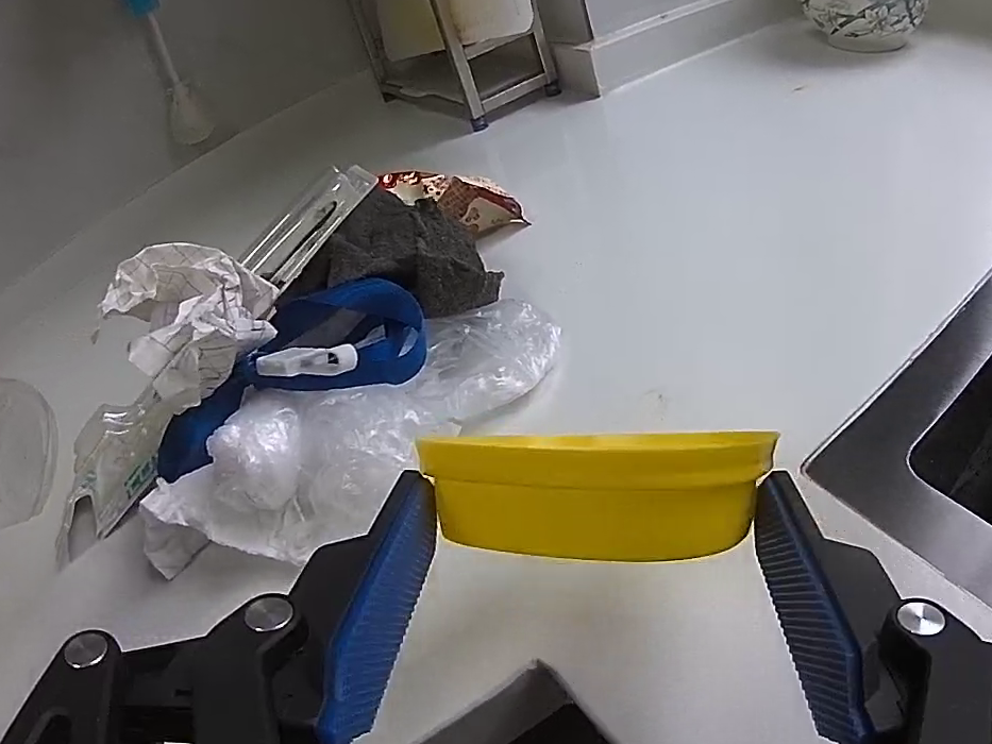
[request] Estimate how far from the lens the yellow plastic dish is. (Unit: centimetres)
[reply] 10.6 cm
[request] how long is the yellow plastic dish actually, not in the image
(Unit: centimetres)
[reply] 5.5 cm
[request] Along the viewing direction, how far away is the plastic bag at (x=303, y=473) (centimetres)?
[reply] 19.7 cm
[request] The plastic bag at (x=303, y=473) to the blue strap at (x=374, y=315), how far (centimetres)?
[reply] 6.0 cm
